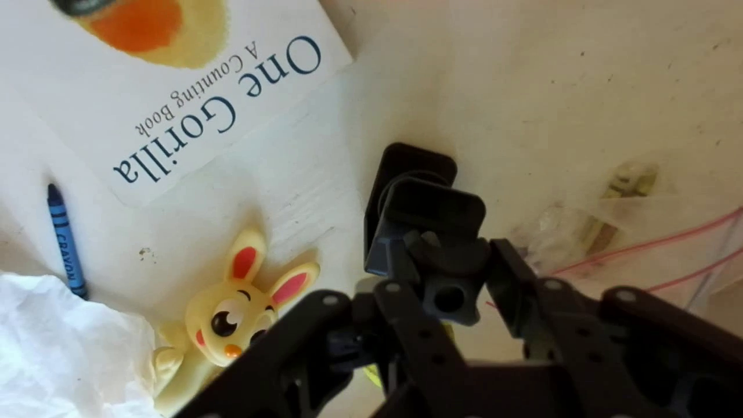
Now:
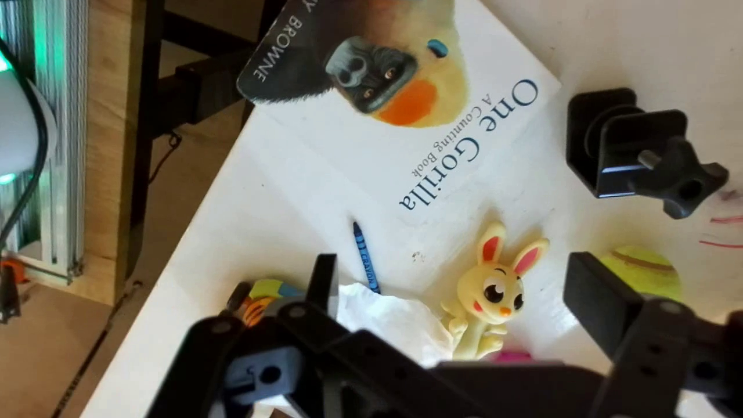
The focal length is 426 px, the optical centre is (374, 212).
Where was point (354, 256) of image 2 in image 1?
[50, 236]
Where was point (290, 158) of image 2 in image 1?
out of view
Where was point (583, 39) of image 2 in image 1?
[391, 9]
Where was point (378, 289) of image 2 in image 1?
[83, 290]
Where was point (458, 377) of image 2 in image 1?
on the gripper
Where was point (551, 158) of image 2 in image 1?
[337, 160]
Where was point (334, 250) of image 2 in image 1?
[17, 218]
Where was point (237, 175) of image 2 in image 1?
out of view
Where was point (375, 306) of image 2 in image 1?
[76, 314]
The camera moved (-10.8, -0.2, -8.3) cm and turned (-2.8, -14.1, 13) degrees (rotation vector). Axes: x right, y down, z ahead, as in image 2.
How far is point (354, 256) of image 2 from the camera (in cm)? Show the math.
Same point in image 1: (50, 236)
Lens distortion: small
Corrected for the turn = (50, 236) rotated by (2.8, 14.1, -13) degrees = (201, 265)
Disparity in x = 201 - 354 = -153 px
Pixels from centre = 201 - 374 = -173 px
Depth = (focal length · move right - pixels from centre · move ahead) / disparity = (426 · (-10.8) - (-173) · (-8.3)) / (-153) = (-4600.8 - 1435.9) / (-153) = -6036.7 / (-153) = 39.5 cm
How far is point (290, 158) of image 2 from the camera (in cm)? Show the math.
Same point in image 1: out of view, so can't triangulate
Estimated depth ≈ 35.6 cm
